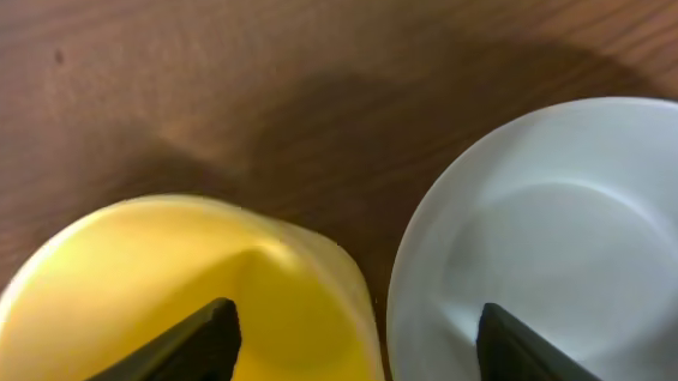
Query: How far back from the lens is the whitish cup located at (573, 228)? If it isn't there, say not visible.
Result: 13.9 cm
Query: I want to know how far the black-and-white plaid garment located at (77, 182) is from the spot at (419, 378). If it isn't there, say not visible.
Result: not visible
